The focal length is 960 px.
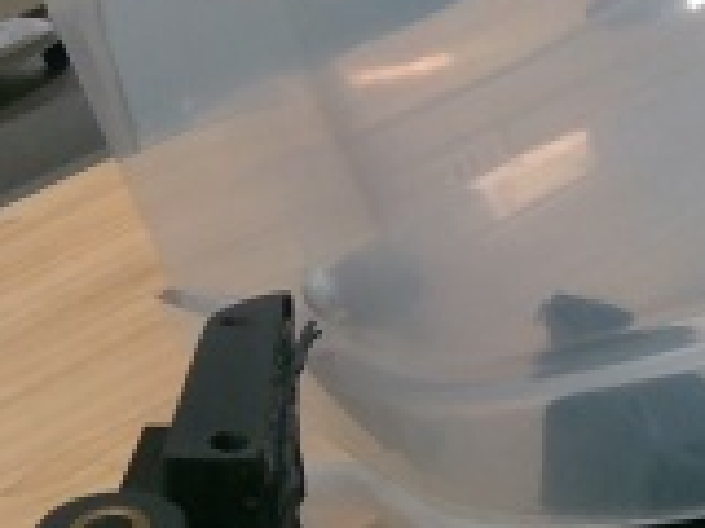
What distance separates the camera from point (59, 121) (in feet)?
5.900

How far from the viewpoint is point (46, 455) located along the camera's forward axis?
347 mm

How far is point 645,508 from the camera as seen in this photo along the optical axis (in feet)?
0.250

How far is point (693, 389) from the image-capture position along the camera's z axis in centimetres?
7.3

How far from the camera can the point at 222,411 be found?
0.085 meters

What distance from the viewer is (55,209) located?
47.1 centimetres

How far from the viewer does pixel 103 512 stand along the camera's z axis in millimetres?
72

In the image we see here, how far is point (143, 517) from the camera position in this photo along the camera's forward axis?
7.2 cm

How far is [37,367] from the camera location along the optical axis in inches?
15.12
